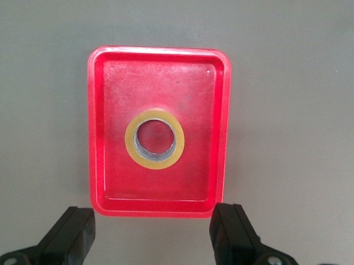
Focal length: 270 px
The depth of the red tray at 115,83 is 0.52 m.
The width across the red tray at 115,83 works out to 0.27 m.
